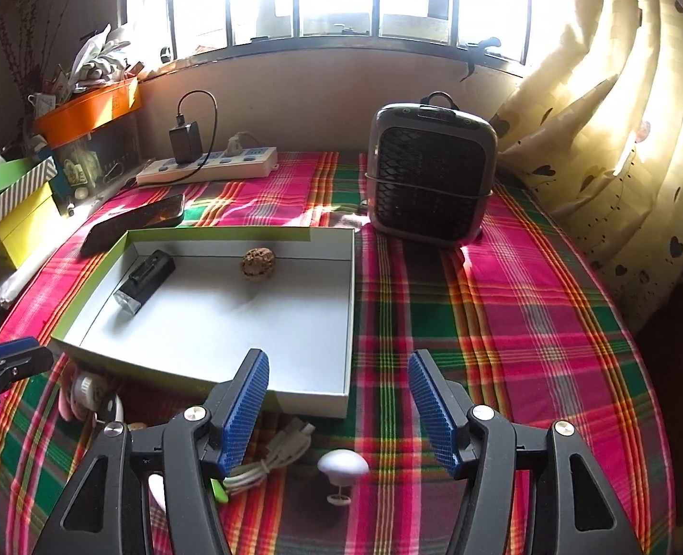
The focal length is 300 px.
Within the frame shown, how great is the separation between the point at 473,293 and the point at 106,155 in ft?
2.261

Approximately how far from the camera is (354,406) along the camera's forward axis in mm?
169

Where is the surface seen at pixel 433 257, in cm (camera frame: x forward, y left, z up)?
(27.4, -8.8, 1.9)

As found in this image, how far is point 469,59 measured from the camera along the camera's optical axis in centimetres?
36.5

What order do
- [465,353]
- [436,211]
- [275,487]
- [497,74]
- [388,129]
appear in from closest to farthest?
[275,487] → [465,353] → [388,129] → [436,211] → [497,74]

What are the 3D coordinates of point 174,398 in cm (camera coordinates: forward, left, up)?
(16.3, 11.2, -8.1)

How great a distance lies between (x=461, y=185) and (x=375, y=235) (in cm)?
10.3

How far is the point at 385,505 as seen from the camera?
4.85 inches

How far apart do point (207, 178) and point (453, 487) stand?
0.481 m

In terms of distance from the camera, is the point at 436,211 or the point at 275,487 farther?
the point at 436,211

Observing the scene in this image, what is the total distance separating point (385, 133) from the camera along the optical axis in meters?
0.229

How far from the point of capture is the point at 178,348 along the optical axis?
0.193 metres

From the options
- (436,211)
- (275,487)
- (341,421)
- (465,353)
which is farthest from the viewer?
(436,211)

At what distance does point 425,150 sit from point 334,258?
0.124 meters

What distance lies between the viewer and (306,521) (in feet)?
0.379

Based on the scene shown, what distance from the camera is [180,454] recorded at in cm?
5.5

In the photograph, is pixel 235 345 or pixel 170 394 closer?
pixel 170 394

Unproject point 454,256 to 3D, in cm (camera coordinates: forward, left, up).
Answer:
(27.3, -11.0, 2.0)

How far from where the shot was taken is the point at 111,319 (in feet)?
0.677

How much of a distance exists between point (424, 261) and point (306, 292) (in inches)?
4.53

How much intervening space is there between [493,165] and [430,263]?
10.9cm

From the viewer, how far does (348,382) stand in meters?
0.142

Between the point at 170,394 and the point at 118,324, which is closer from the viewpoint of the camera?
the point at 170,394
